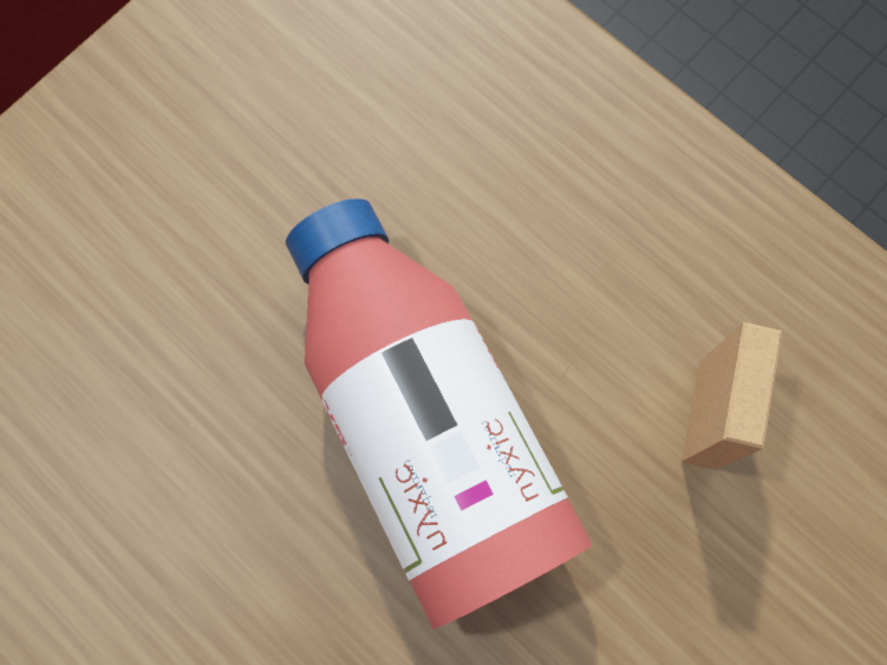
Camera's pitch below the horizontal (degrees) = 76 deg
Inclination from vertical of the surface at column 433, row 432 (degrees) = 86 deg
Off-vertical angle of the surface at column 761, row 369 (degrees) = 90 deg
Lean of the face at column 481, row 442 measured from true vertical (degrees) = 69 deg
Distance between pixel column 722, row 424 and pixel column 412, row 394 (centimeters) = 9 cm
